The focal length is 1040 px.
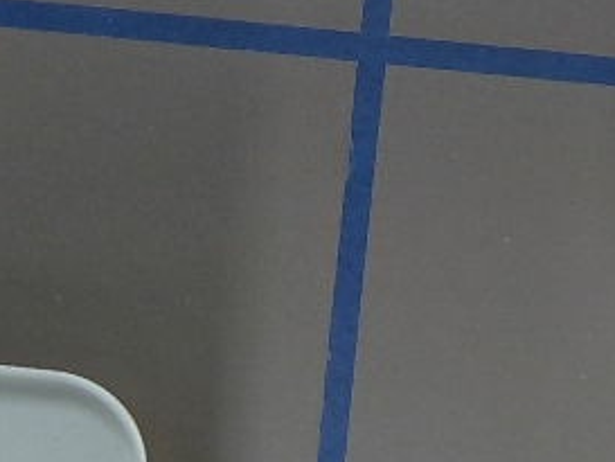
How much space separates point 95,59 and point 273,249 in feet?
0.30

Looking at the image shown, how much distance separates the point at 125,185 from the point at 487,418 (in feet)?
0.50

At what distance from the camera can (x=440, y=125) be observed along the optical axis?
369 mm

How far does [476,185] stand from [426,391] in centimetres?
7.5

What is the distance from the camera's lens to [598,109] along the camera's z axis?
1.200 ft

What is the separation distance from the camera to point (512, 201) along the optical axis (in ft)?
1.20

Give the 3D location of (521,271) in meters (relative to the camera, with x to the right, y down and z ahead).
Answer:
(0.076, 0.014, 0.366)

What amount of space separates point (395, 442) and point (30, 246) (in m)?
0.15

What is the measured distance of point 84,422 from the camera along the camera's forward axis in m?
0.37

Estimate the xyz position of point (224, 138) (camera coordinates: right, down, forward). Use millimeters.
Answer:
(-29, -33, 374)

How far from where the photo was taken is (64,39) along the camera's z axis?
37.9 cm

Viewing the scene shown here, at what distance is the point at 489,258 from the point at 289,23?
4.31 inches

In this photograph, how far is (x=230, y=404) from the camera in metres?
0.37

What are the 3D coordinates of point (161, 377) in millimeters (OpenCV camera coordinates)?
(-52, 52, 373)

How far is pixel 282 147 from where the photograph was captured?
0.37 metres

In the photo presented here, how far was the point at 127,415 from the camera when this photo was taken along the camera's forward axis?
36.4 cm

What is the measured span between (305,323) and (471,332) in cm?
6.0

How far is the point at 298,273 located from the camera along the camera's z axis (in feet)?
1.22
